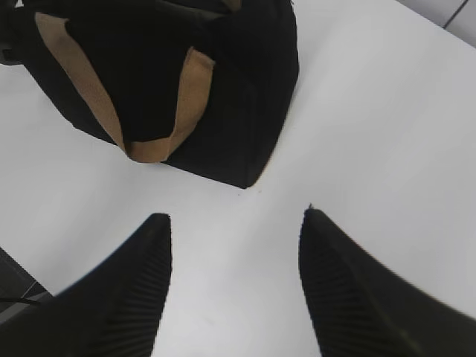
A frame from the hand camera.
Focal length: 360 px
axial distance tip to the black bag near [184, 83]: 20 centimetres
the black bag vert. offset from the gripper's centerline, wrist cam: 1 centimetre up
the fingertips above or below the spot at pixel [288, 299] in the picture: Above
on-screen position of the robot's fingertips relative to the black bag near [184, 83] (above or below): Below
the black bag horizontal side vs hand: Left
